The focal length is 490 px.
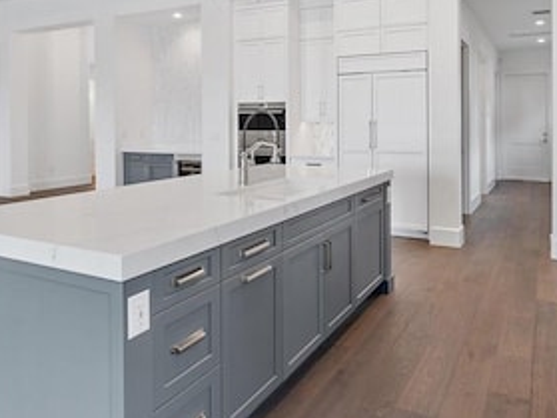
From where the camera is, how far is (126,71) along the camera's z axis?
7418 millimetres

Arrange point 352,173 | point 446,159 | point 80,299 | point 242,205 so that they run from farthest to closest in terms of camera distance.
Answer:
point 446,159, point 352,173, point 242,205, point 80,299

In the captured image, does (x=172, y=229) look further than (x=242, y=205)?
No

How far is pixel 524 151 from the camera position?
9574mm

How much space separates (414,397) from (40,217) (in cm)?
177

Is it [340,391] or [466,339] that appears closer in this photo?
[340,391]

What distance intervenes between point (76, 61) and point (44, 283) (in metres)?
9.23

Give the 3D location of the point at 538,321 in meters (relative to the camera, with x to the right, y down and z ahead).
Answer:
(1.66, 0.68, 3.03)

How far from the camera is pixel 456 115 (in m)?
4.56

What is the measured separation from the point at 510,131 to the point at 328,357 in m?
8.70

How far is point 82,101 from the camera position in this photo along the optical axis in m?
9.85

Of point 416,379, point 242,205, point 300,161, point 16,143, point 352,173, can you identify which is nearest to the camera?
point 242,205

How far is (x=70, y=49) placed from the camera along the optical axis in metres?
9.53

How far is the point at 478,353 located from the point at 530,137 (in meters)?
8.21

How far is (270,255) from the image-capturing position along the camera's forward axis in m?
2.10

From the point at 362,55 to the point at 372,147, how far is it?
1.01 m

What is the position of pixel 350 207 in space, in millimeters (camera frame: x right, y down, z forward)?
(449, -35, 2873)

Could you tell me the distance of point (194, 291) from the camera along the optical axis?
5.53 feet

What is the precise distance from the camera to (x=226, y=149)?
6.27 metres

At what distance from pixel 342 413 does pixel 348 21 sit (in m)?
4.08

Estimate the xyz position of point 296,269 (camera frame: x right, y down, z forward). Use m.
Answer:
(0.11, 0.25, 2.32)

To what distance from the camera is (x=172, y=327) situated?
5.34 feet
